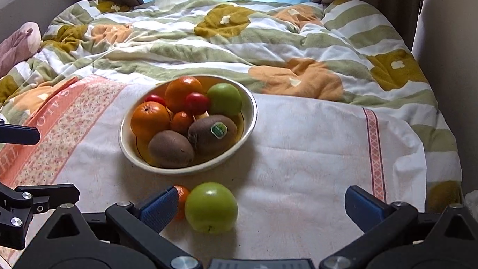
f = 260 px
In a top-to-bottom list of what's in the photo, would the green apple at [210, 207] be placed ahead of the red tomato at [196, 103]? no
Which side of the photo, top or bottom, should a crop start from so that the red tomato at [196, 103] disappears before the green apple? top
